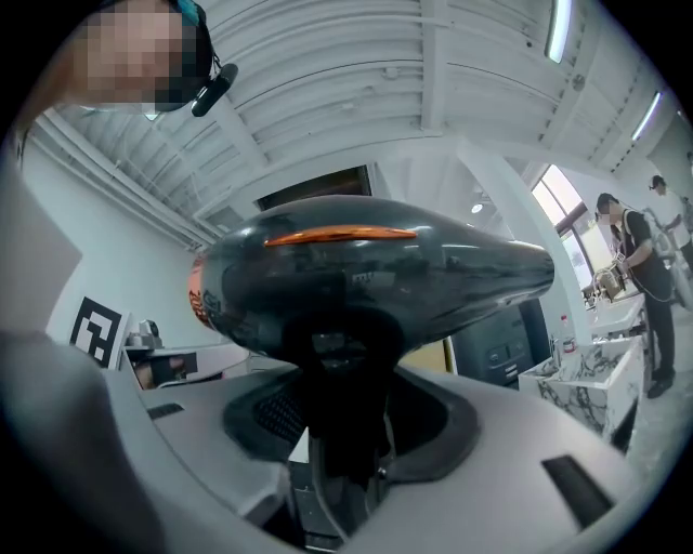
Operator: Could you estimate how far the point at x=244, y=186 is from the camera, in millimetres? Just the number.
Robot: 1414
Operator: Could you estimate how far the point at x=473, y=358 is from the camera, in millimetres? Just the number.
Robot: 857
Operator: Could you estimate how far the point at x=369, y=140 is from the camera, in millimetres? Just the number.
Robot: 1212
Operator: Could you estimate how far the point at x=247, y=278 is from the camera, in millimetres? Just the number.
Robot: 63
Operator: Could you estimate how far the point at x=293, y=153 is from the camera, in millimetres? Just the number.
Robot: 1312
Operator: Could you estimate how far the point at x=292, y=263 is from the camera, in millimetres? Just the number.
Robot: 62
